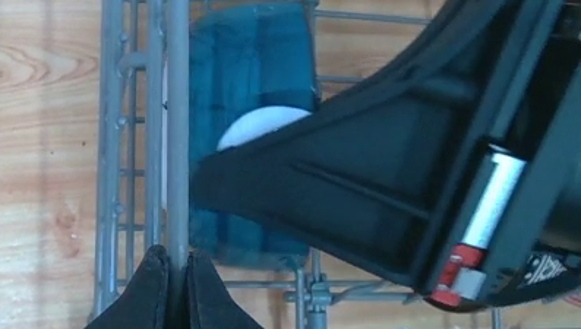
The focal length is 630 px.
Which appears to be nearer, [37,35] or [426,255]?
[426,255]

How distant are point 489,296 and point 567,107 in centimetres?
6.1

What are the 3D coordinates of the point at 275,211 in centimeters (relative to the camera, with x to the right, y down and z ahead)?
(-0.6, 1.6, 21.9)

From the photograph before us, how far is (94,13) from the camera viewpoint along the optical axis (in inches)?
14.57

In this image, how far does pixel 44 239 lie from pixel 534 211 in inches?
10.02

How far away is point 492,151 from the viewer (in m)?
0.194

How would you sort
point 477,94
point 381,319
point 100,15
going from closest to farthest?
point 477,94, point 100,15, point 381,319

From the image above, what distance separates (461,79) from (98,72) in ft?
0.770

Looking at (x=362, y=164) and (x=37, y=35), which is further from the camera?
(x=37, y=35)

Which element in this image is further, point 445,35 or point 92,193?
point 92,193

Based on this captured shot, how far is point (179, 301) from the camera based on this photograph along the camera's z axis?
0.113 meters

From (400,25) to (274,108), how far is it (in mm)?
238

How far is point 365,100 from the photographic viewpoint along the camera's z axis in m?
0.206

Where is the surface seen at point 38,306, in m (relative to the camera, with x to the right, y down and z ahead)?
(-0.140, 0.079, 0.332)

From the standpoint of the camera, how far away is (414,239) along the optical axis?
0.212m

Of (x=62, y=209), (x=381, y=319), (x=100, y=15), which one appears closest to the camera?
(x=62, y=209)

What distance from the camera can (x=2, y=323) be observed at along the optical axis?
0.324 meters

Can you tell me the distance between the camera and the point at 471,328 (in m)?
0.415

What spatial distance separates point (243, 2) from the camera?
401 mm

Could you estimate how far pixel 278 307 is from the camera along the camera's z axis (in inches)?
14.78

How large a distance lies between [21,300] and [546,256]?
0.848 feet

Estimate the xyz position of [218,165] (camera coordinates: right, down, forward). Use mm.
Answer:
(-25, 1, 216)
